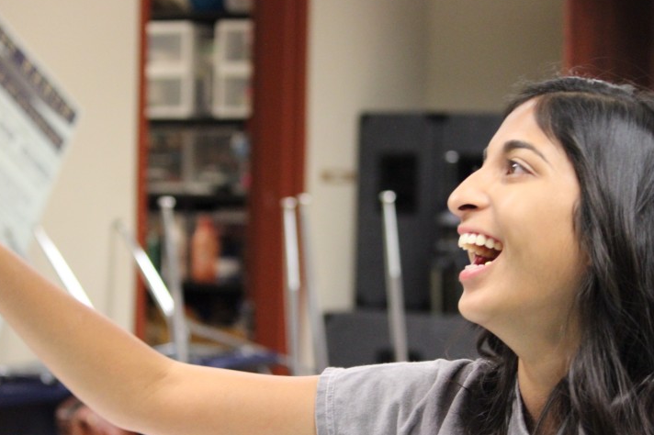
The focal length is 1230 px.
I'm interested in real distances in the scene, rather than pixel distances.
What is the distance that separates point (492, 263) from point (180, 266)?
418 centimetres

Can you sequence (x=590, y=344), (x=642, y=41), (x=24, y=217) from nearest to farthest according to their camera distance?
(x=590, y=344)
(x=24, y=217)
(x=642, y=41)

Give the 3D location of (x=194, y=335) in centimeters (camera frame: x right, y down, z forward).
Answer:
(-57, 50, 526)

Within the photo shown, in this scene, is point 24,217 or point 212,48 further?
point 212,48

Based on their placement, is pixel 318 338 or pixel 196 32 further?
pixel 196 32

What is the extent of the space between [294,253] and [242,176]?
4.40 feet

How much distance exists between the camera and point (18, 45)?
11.3 feet

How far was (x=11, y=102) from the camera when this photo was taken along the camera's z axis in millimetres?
3432

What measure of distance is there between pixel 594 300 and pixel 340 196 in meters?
3.84

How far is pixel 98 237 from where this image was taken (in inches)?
147

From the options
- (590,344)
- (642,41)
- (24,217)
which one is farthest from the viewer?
(642,41)

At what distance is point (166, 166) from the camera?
5.57 meters

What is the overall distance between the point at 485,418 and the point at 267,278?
3464 mm

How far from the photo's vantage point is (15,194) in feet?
11.2

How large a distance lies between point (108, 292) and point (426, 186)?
1628 millimetres

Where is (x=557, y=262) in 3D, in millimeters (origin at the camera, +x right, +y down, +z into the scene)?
(239, 47, 1279)

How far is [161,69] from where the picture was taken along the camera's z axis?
17.7ft

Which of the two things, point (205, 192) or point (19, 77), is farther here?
point (205, 192)

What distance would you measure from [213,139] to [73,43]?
180 cm

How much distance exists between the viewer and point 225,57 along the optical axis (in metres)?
5.15

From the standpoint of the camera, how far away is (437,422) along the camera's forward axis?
1.37 m

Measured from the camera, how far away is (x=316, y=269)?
194 inches

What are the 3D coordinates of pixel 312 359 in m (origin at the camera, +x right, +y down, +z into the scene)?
(-0.06, 0.56, 4.88)
